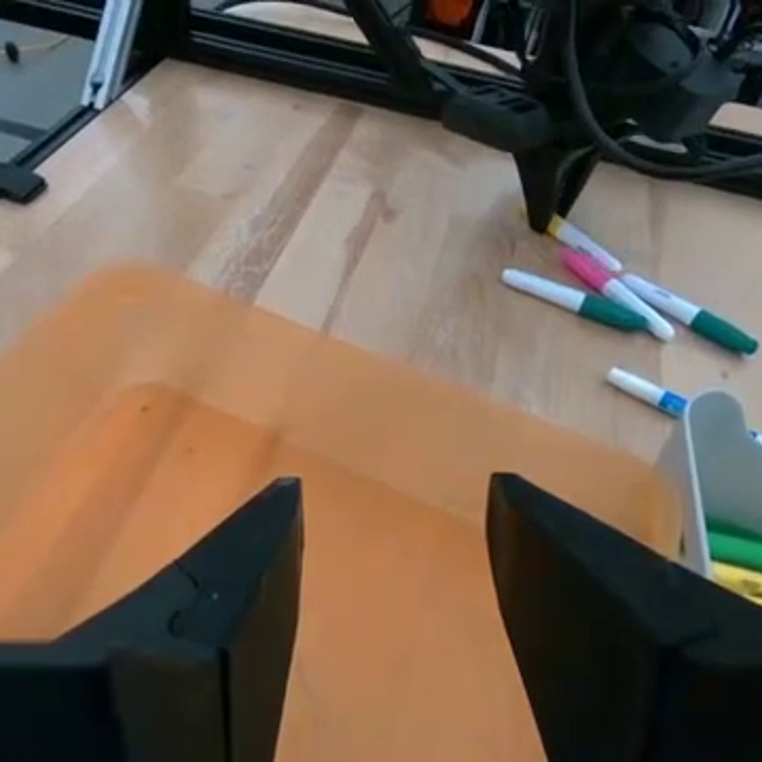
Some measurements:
jaw tips to the translucent orange tray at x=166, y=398 forward along the tool axis	0.217 meters
the translucent orange tray sideways correction	left by 0.088 meters
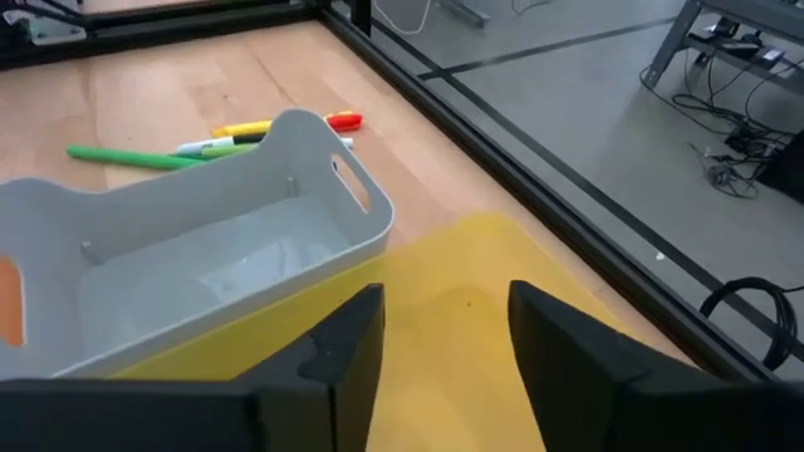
jaw tips to the yellow tray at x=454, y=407 forward along the tool axis	0.091 meters
the yellow tray sideways correction	right by 0.019 meters
